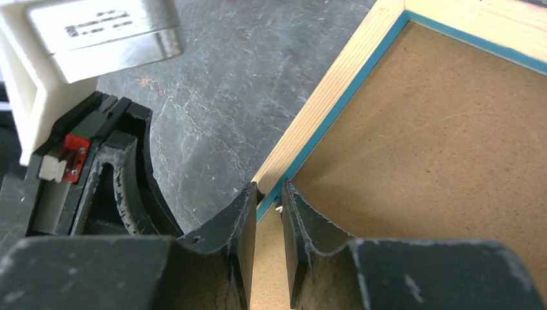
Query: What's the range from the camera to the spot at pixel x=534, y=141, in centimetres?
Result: Around 10.0 centimetres.
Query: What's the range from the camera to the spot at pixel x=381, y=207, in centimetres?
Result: 13.0 centimetres.
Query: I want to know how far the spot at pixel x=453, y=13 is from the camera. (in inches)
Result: Roughly 4.4 inches from the viewpoint.
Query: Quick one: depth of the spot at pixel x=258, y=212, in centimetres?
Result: The spot at pixel x=258, y=212 sits about 16.1 centimetres away.
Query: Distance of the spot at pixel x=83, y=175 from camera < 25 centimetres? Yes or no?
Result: Yes
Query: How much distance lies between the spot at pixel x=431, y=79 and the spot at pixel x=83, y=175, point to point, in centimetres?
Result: Around 14.9 centimetres, point to point.
